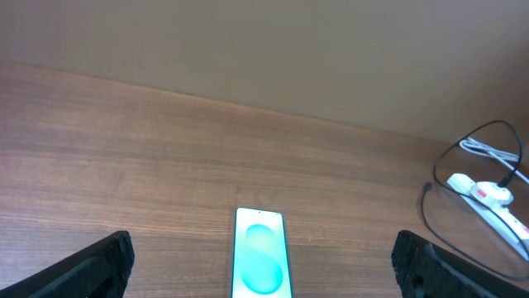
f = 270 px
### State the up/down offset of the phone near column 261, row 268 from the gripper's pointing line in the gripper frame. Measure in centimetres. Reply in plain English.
In the tool frame, the up-or-down offset from the tool line to the phone near column 261, row 268 is 19.4 cm down.

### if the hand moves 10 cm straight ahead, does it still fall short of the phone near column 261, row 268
Yes

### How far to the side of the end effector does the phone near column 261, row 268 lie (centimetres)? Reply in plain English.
The TCP must translate sideways to align with the phone near column 261, row 268, by 0.4 cm to the left.

